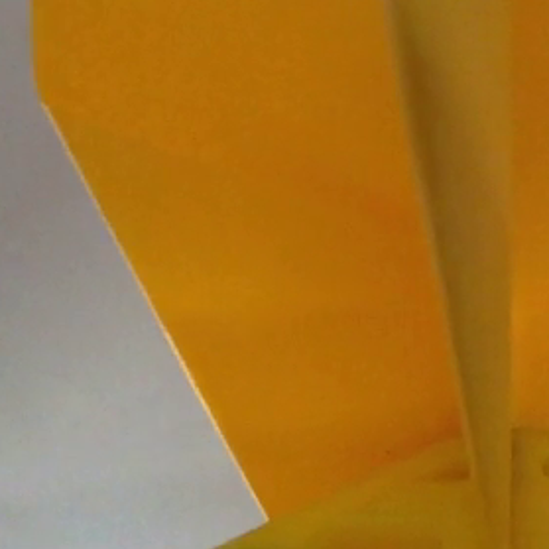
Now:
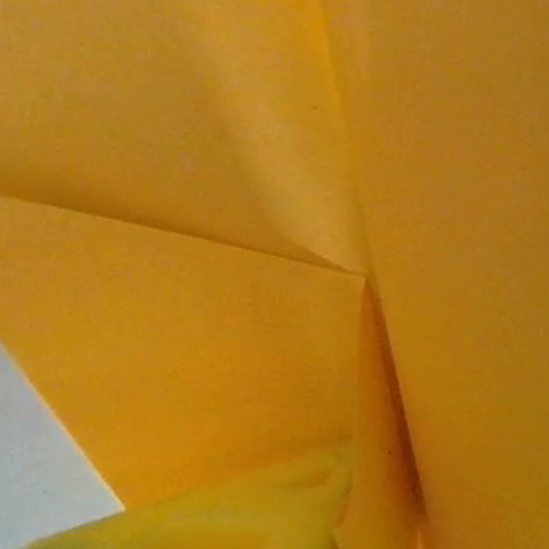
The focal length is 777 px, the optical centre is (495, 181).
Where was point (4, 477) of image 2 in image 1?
[11, 358]
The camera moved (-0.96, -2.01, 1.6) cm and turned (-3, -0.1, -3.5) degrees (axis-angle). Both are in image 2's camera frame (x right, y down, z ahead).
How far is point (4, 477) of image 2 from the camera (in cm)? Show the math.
In image 1: (11, 358)
Lens distortion: too large to triangulate
Estimated depth ≈ 9.0 cm
